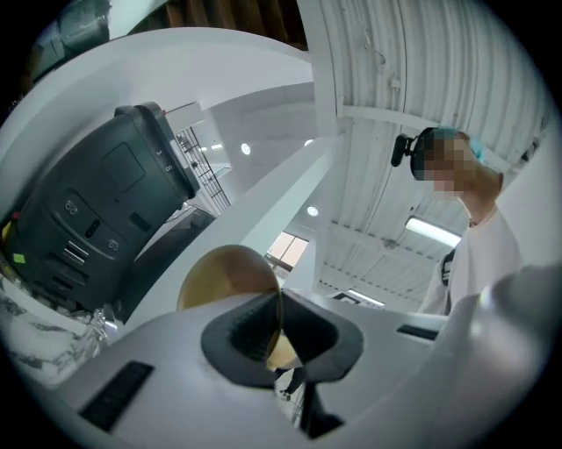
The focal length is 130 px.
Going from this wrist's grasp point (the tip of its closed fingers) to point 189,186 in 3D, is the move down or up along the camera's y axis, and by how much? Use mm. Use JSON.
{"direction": "up", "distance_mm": 229}

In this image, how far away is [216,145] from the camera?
449.7 centimetres

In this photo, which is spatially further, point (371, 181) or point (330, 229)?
point (330, 229)

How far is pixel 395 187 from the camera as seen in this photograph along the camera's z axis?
1.264 meters

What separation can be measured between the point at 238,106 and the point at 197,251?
14.591 ft

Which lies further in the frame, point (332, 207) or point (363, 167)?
point (332, 207)

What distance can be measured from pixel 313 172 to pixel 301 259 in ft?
15.662

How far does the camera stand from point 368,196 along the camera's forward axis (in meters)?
1.591

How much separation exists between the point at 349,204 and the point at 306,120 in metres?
1.988

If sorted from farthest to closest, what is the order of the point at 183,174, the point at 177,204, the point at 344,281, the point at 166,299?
the point at 344,281 → the point at 177,204 → the point at 183,174 → the point at 166,299

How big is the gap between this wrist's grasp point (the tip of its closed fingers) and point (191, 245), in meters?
0.586

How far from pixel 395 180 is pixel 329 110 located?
1.074m

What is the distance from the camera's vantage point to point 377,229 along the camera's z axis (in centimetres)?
182.5

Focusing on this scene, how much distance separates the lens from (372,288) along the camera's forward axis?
9.681 ft

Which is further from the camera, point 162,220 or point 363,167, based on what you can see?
point 363,167

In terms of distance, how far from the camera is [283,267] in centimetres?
553.4

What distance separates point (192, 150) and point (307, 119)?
4.188 m

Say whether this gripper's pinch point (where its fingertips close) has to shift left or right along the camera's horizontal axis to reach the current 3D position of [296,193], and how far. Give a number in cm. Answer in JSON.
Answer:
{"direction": "right", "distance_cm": 8.7}

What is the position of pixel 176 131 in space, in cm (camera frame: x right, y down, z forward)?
(-113.6, -102.4, 107.2)

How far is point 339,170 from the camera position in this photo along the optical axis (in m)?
1.540

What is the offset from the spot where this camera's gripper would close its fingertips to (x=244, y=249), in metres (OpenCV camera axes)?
(-0.041, -0.029, 0.013)

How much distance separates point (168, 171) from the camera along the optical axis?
1.447 feet

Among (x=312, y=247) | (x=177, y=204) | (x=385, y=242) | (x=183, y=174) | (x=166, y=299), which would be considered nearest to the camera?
(x=166, y=299)

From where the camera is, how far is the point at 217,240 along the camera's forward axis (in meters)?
0.519

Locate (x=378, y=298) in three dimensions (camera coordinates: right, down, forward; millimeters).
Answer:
(2692, 2031, 2811)

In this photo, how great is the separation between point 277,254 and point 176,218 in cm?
529.3

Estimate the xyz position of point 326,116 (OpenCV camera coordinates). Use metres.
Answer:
(0.448, -1.036, 1.024)
